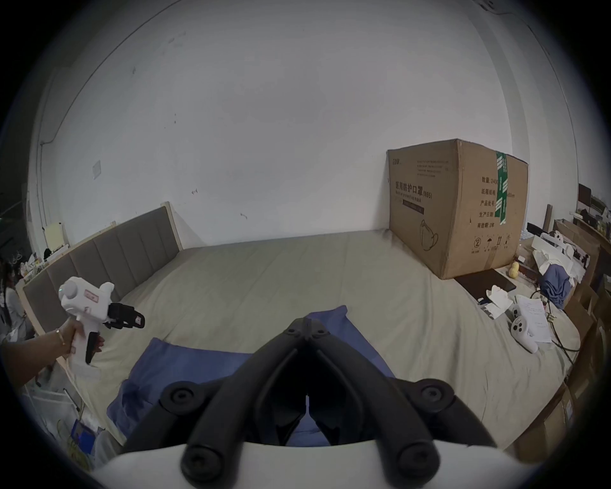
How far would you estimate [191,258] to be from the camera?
0.979 m

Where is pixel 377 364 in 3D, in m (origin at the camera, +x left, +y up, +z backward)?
(-0.154, -0.256, -0.314)

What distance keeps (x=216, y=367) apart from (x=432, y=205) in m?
0.864

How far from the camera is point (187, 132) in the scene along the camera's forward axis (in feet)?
2.901

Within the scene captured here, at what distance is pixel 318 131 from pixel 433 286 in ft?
3.118

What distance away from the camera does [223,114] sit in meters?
0.849

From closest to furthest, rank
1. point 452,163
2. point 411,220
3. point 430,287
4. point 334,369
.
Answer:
point 334,369 < point 452,163 < point 430,287 < point 411,220

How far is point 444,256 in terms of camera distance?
1.731 feet

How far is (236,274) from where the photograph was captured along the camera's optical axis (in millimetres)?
756

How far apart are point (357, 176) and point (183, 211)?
3.941 ft

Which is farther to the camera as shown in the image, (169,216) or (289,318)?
(169,216)

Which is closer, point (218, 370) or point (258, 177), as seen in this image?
point (218, 370)

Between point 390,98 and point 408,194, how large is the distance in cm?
62.9

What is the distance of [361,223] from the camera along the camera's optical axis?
1100 millimetres

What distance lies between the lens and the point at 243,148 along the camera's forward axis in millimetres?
943

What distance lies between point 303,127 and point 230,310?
0.978 meters

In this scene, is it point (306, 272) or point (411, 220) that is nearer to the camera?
point (306, 272)

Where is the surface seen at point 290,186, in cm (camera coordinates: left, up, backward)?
(8.7, 34.4, -103.1)

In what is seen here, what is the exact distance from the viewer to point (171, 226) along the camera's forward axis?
109.5 cm

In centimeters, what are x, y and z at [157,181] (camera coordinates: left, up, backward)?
(110.8, 47.3, -100.9)

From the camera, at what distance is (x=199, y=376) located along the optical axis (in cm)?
30.3

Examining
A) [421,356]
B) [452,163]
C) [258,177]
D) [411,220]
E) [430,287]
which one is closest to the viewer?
[421,356]

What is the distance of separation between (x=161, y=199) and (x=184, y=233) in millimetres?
326
